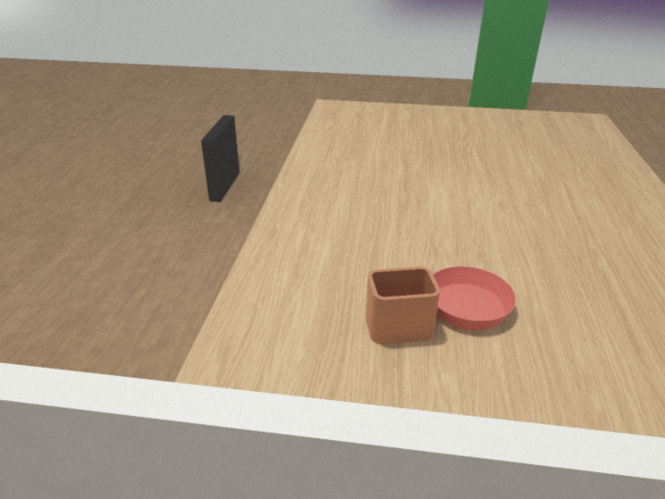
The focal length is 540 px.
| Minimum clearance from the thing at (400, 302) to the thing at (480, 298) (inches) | 0.2 |
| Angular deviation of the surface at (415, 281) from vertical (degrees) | 0 |
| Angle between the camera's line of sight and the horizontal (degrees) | 34 |
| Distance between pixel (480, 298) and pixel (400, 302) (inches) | 8.1 |
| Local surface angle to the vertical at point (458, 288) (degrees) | 89 |
